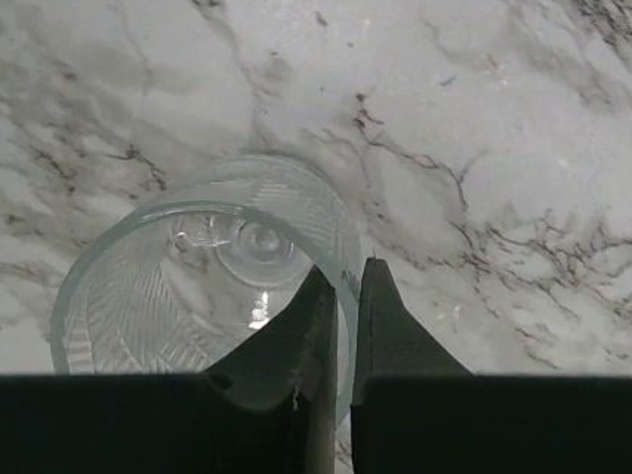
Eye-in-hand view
**Camera-wise, pixel 401,344 or pixel 521,353, which is closer?**
pixel 401,344

**So how far away from us is pixel 403,76 in this picture in mm?**
225 mm

**Guess how far pixel 532,33 is from the lens. [mm]**
220 mm

**Along the viewing direction, how far away is pixel 576,418 in mm?**
32 mm

**From where this photo was taken, how far away is pixel 210,25 in mm?**
222 mm

